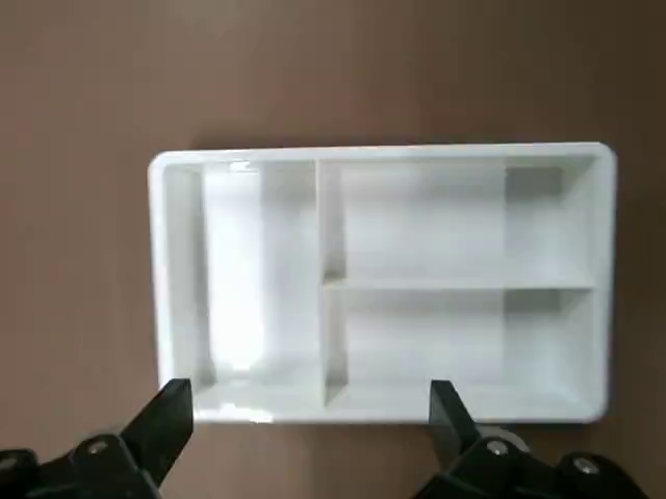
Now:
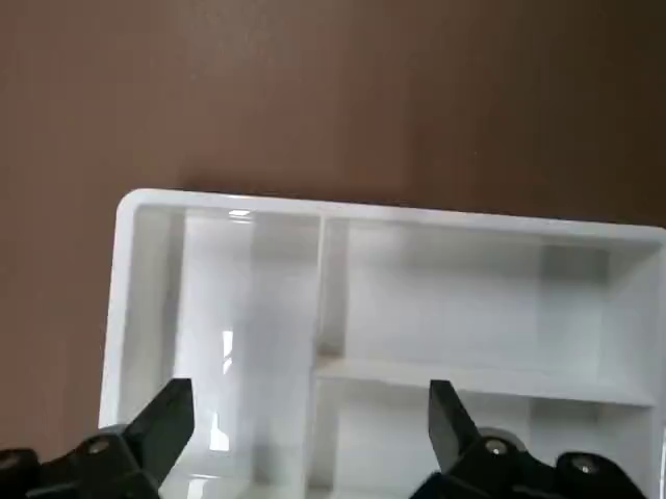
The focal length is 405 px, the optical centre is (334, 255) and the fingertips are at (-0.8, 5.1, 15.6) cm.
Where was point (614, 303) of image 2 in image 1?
[567, 209]
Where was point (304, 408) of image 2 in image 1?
[317, 324]
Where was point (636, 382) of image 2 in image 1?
[584, 268]
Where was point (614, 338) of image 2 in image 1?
[567, 237]
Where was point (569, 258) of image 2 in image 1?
[529, 176]
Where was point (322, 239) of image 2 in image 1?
[318, 180]
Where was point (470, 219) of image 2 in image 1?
[442, 150]
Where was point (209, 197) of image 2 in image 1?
[222, 153]
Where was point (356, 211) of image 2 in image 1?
[344, 153]
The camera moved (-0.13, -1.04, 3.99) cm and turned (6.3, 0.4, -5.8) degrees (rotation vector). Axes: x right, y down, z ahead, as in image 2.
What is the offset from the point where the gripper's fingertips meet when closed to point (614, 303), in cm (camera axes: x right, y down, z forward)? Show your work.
Same point in image 1: (567, 209)
Lens distortion: small
Corrected for the turn = (567, 209) rotated by (-6.3, -0.4, 5.8) degrees = (564, 277)
Parallax in x = 564 − 614 = -50 px
Pixels from centre = 564 − 334 = 230 px
Depth = (focal length × move right − pixels from centre × move ahead) / parallax = (405 × (-0.13) − 230 × 3.99) / (-50) = (-52.65 − 917.7) / (-50) = -970.35 / (-50) = 19.4 cm
Right of the camera ≈ 13.6 cm
Down from the camera ≈ 2.3 cm
Offset = (right, down, depth) − fingertips = (13.6, 2.3, 19.4) − (-0.8, 5.1, 15.6) = (14.4, -2.8, 3.8) cm
Is that point where the fingertips would close? no
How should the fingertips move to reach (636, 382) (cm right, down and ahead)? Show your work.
Same point in image 1: (584, 268)
Lens distortion: small
Corrected for the turn = (584, 268) rotated by (-6.3, -0.4, 5.8) degrees = (578, 338)
Parallax in x = 578 − 636 = -58 px
Pixels from centre = 578 − 334 = 244 px
Depth = (focal length × move right − pixels from centre × move ahead) / parallax = (405 × (-0.13) − 244 × 3.99) / (-58) = (-52.65 − 973.56) / (-58) = -1026.21 / (-58) = 17.7 cm
Right of the camera ≈ 13.3 cm
Down from the camera ≈ 5.7 cm
Offset = (right, down, depth) − fingertips = (13.3, 5.7, 17.7) − (-0.8, 5.1, 15.6) = (14.1, 0.6, 2.1) cm
Is that point where the fingertips would close? no
